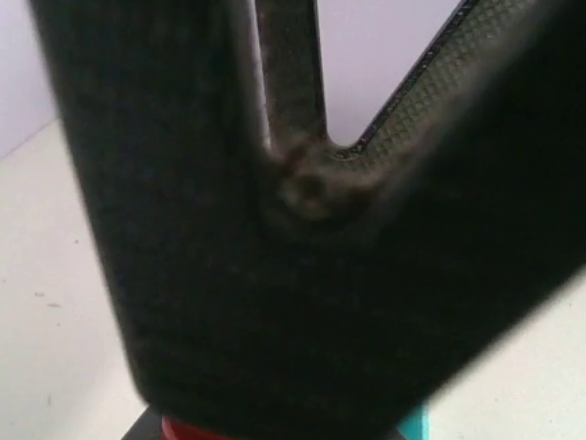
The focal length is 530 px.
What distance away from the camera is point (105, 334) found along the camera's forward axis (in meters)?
0.41

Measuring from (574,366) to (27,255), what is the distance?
0.47 metres

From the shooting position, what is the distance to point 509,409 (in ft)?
1.13

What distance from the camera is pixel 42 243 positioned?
19.78 inches

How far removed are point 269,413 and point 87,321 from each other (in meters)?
0.40

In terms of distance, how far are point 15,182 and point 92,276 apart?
0.21 m

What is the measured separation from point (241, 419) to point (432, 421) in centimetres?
31.4

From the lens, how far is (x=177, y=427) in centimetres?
7.2

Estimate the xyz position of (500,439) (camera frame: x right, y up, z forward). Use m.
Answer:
(0.129, -0.137, 0.328)

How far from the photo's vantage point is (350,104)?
2.269 feet

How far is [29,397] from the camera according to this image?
0.36m

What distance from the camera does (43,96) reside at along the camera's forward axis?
0.69 metres

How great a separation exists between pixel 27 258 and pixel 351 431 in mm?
500

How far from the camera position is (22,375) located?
37.9 cm

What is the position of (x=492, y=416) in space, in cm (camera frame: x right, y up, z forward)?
(12.8, -12.7, 34.0)

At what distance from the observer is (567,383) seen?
0.36 metres

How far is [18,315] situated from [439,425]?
1.120 ft

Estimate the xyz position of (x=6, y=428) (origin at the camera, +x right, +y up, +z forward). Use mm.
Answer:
(-197, -143, 345)
